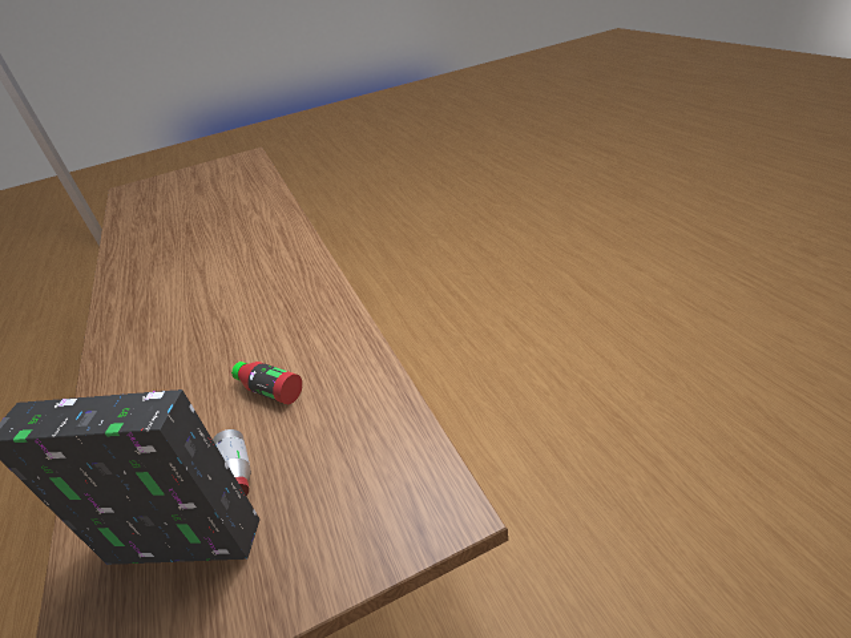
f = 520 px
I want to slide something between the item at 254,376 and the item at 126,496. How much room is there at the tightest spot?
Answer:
182 millimeters
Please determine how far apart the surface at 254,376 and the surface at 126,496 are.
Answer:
284 millimeters
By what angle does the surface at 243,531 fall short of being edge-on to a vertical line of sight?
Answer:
0°
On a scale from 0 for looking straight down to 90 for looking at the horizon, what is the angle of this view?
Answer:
53°
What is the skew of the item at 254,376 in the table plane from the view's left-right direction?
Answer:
29°
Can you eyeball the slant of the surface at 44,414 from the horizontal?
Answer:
0°
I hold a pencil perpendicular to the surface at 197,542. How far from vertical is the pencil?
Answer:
90°
